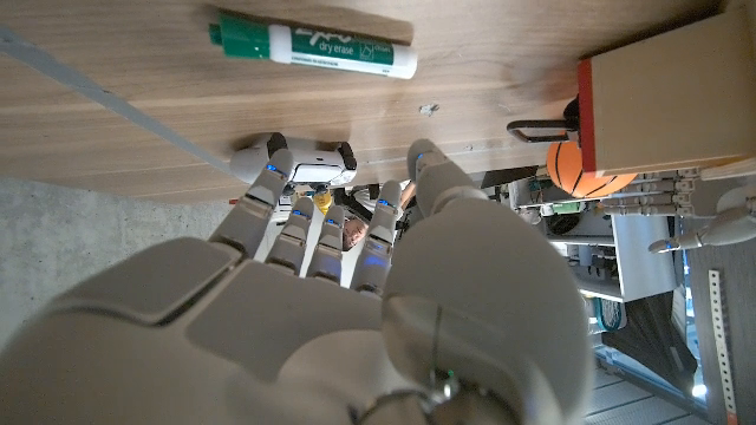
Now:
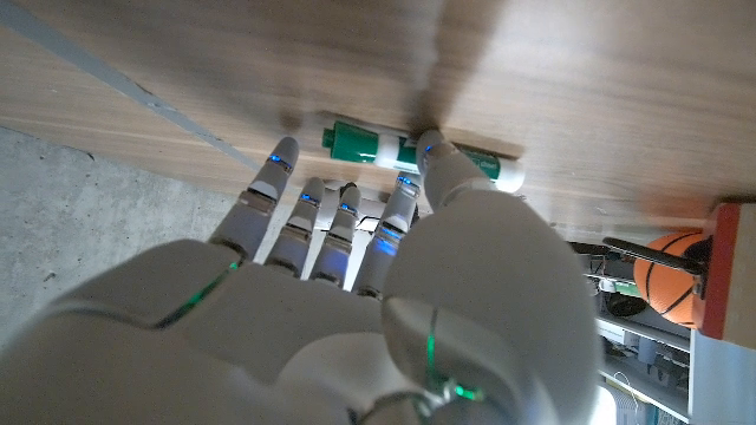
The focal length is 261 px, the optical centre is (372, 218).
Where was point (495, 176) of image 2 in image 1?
[390, 61]
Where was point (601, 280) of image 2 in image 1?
[541, 207]
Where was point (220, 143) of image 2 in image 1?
[112, 99]
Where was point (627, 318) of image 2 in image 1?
[566, 233]
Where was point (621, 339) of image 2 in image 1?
[565, 252]
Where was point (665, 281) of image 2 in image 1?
[567, 160]
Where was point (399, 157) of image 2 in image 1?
[294, 47]
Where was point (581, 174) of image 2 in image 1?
[467, 53]
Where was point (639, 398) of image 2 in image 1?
[586, 295]
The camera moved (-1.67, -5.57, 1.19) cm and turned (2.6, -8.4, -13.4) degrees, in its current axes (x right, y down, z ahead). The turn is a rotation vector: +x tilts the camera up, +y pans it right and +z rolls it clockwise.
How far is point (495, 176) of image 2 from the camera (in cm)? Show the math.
Same point in image 1: (390, 61)
Lens distortion: small, but non-square pixels can throw off triangulation
Depth by eye ≈ 15.6 cm
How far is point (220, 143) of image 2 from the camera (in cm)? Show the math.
Same point in image 1: (112, 99)
Lens distortion: small, but non-square pixels can throw off triangulation
Depth by eye ≈ 21.3 cm
